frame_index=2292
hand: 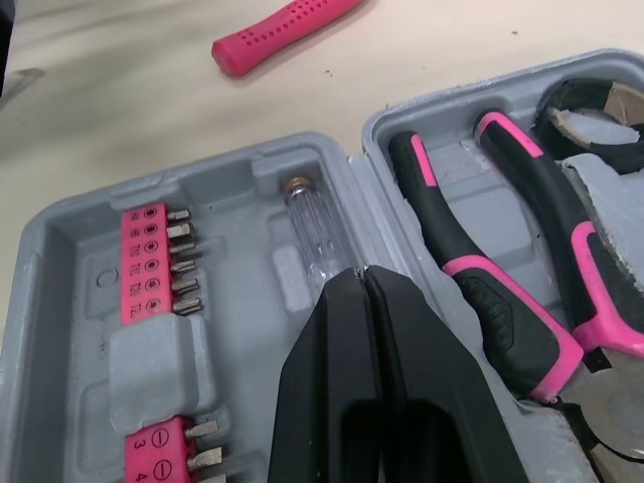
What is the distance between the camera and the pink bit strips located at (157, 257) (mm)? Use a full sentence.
Seen from the camera, the pink bit strips located at (157, 257) lie at a depth of 134 millimeters.
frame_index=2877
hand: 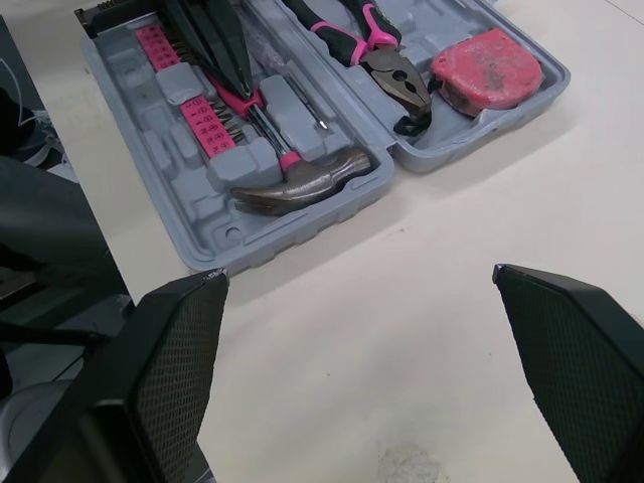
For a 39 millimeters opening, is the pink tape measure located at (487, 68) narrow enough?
no
